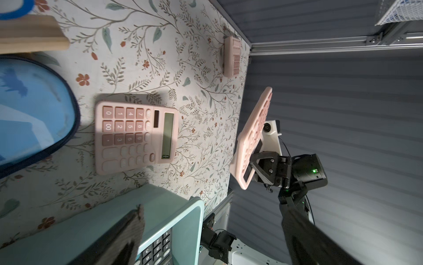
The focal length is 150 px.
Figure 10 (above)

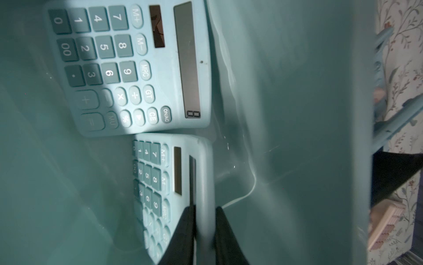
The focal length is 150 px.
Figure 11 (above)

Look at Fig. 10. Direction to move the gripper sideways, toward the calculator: left.
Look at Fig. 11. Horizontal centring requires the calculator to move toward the right.
